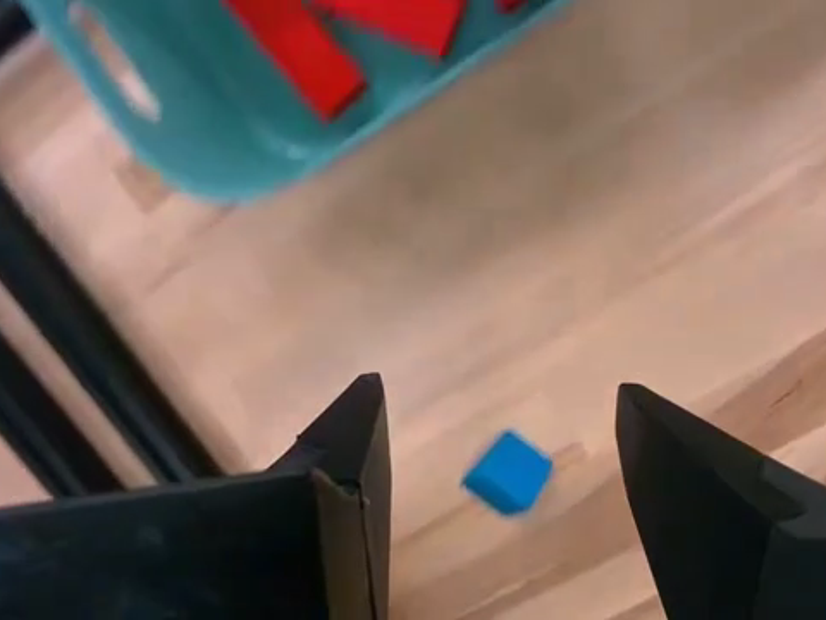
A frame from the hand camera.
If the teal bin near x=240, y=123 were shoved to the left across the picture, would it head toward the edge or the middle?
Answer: the edge
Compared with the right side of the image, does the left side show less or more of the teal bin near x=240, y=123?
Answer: more
